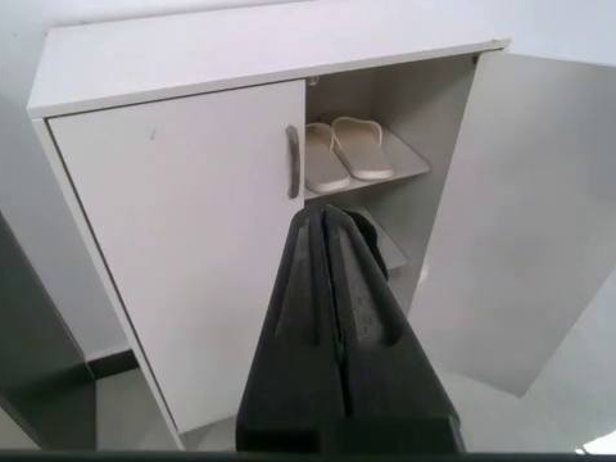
### How much distance separates the camera from the surface at column 139, row 397? Use a full sentence.
From the viewpoint of this photo, the surface at column 139, row 397 is 95.0 centimetres away.

### Distance from the surface at column 189, row 119 to the surface at column 463, row 401? Use a full sentence.
Measured in 3D, the distance from the surface at column 463, row 401 to the surface at column 189, row 119 is 89.1 centimetres.

### Of the surface at column 249, row 272 and the surface at column 189, row 119, which is a longer way from the camera? Use a full sentence.
Between the surface at column 249, row 272 and the surface at column 189, row 119, the more distant from the lens is the surface at column 249, row 272.

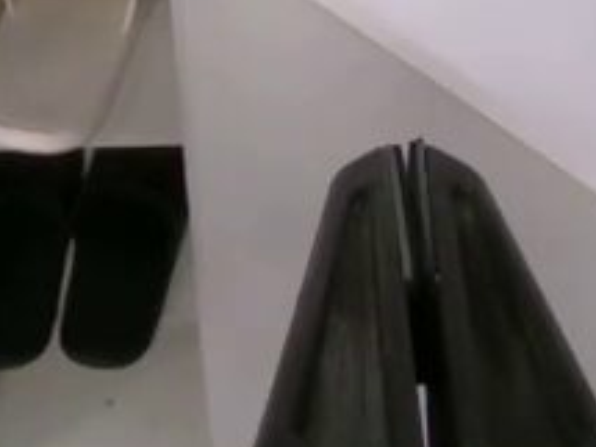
### How much distance separates the camera from the surface at column 137, row 279? Use a full sentence.
From the viewpoint of this photo, the surface at column 137, row 279 is 76.9 centimetres away.

### Distance from the surface at column 134, row 54 to the surface at column 131, row 43? Use a full sentence.
Measured in 3D, the distance from the surface at column 131, row 43 to the surface at column 134, row 54 is 0.7 centimetres.

